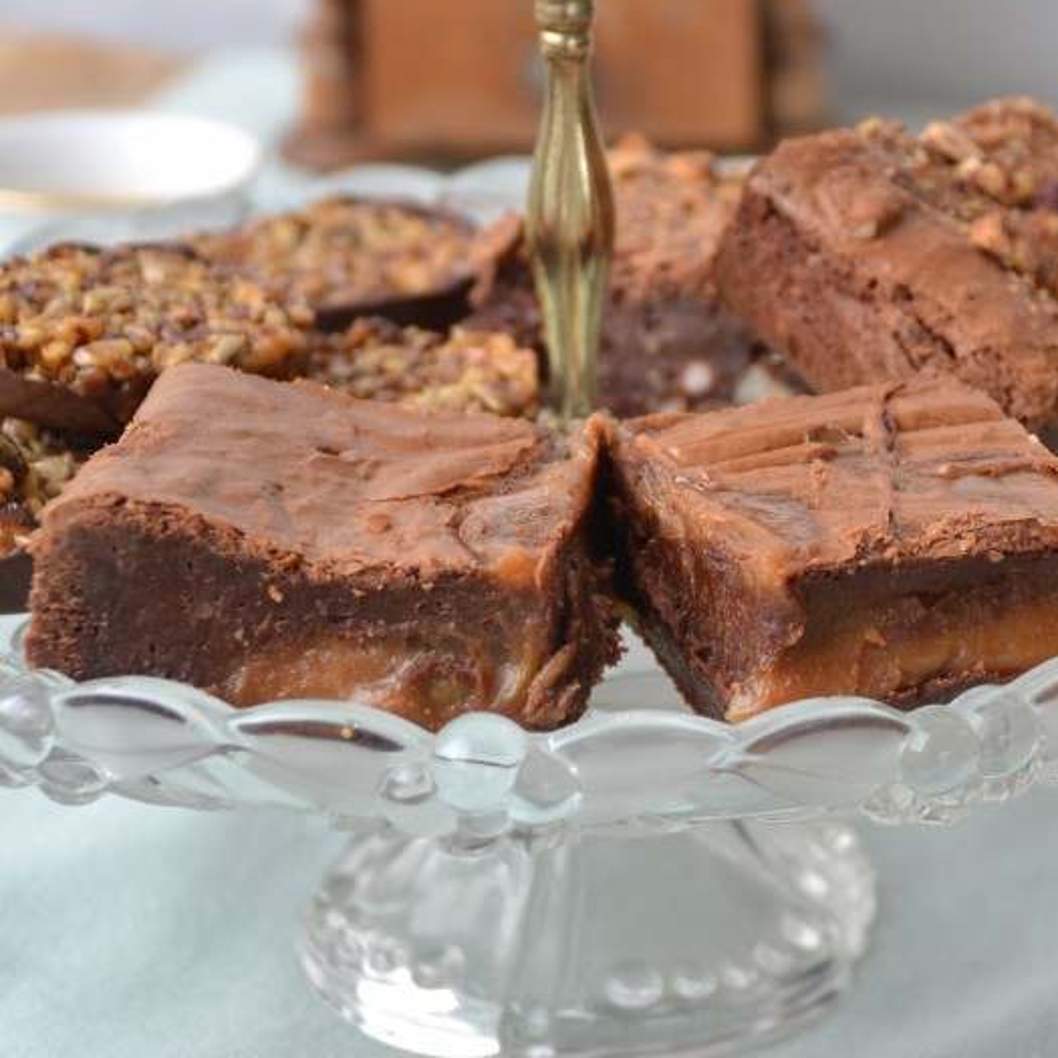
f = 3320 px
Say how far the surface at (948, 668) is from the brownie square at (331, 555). 72mm
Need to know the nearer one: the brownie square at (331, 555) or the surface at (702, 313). the brownie square at (331, 555)
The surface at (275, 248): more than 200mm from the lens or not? yes
